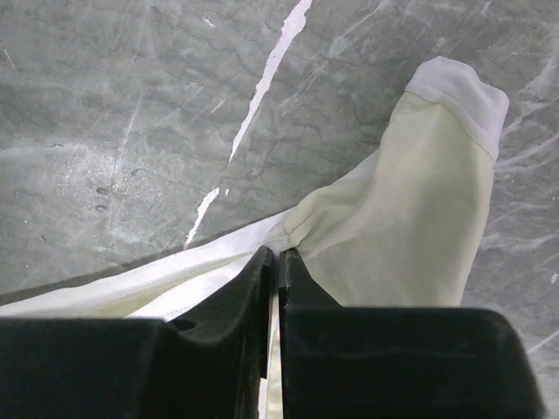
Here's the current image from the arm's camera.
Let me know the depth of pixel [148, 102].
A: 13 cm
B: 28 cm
A
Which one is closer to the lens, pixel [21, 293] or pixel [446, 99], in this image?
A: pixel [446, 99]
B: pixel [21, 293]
A
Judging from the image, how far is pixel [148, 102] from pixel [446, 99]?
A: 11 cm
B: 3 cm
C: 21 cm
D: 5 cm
A
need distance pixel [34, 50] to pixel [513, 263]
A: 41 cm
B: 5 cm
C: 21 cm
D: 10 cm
C
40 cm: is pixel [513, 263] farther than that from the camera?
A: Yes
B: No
B
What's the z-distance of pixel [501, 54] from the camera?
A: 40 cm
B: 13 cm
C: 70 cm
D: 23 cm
B
